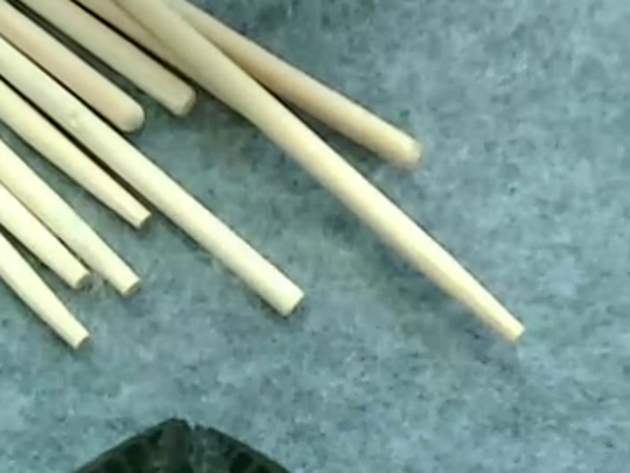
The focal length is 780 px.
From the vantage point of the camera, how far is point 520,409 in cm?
13.9

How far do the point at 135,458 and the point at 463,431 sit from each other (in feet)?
0.190

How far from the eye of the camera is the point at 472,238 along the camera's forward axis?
146 millimetres

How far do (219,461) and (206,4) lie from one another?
0.089 m

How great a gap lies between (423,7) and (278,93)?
0.107ft

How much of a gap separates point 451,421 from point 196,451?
0.046m

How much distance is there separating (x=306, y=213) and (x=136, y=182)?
3.2cm

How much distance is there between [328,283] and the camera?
143mm

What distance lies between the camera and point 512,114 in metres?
0.151

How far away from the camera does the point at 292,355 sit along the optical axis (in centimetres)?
14.0

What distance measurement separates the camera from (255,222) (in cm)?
14.6

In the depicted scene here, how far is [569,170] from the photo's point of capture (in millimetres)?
149

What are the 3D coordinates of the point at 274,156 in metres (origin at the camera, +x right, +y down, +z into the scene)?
(-0.008, -0.015, 0.149)

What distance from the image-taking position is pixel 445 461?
136 mm

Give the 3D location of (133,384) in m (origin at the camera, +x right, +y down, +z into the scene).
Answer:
(-0.033, 0.027, 0.138)

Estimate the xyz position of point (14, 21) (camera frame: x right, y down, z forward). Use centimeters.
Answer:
(-5.8, -4.1, 15.0)

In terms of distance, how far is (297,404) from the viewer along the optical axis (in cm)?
13.8
